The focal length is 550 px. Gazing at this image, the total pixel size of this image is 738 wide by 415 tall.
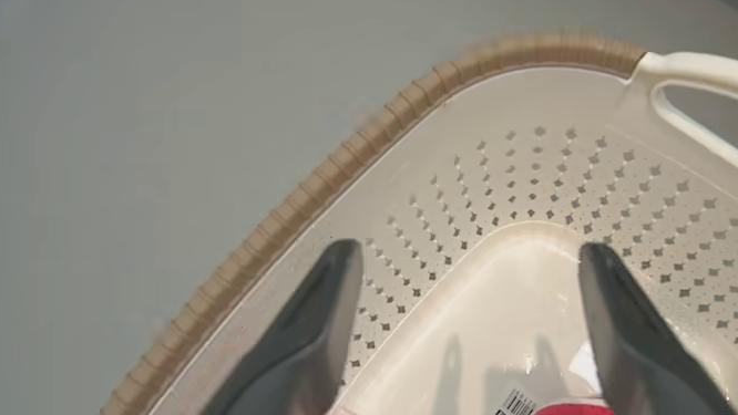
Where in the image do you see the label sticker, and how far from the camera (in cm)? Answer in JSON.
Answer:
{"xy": [510, 407], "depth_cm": 28.0}

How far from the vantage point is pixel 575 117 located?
210 mm

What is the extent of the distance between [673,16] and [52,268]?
43.6cm

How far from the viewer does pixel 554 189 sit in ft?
0.87

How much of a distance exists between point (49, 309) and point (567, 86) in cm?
33.9

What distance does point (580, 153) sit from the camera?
231mm

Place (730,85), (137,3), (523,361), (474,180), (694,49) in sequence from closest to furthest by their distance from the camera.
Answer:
(730,85)
(474,180)
(523,361)
(694,49)
(137,3)

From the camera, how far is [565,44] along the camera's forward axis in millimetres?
182

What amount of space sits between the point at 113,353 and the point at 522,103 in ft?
0.94

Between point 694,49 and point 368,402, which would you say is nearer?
point 368,402

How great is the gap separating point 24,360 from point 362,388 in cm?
21.9

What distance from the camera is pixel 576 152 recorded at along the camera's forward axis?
0.23m

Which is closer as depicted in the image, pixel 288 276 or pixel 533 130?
pixel 288 276

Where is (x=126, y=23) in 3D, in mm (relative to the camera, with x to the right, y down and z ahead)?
(-172, -133, 426)

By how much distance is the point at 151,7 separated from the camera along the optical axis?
0.43 metres

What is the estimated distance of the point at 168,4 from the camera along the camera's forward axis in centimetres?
42.4

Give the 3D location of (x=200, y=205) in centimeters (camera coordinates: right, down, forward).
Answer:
(-10.5, -0.1, 36.7)

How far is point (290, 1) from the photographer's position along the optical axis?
1.321 ft
